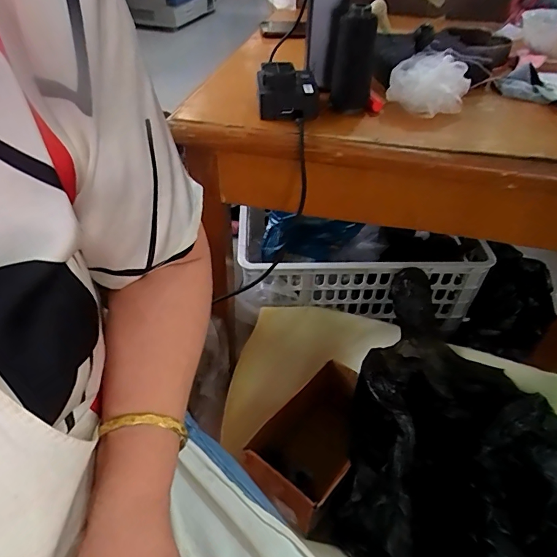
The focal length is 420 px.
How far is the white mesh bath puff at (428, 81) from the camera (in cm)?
54.7
